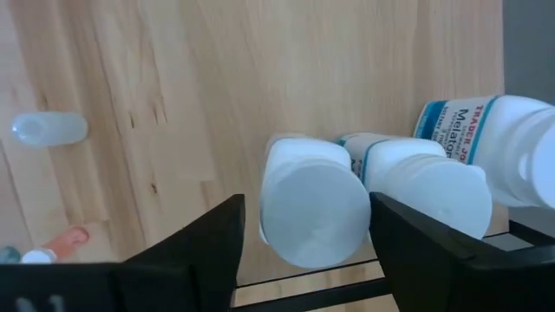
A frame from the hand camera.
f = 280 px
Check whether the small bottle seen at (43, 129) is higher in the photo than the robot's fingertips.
Yes.
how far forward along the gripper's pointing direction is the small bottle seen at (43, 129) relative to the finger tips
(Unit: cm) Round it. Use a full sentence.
The approach-axis offset between the TCP and the small bottle seen at (43, 129) is 14 centimetres.
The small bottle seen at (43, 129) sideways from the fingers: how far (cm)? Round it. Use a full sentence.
The left/right gap between the gripper fingers and the small bottle seen at (43, 129) measures 22 centimetres left.
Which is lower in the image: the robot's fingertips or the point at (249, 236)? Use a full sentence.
The point at (249, 236) is lower in the image.
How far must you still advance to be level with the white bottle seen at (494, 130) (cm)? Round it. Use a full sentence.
The approach depth from the fingertips to the white bottle seen at (494, 130) is about 2 centimetres.
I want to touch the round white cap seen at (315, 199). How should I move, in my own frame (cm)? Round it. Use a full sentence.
I can touch the round white cap seen at (315, 199) with my fingertips by moving 0 centimetres right, 1 centimetre up and 1 centimetre back.
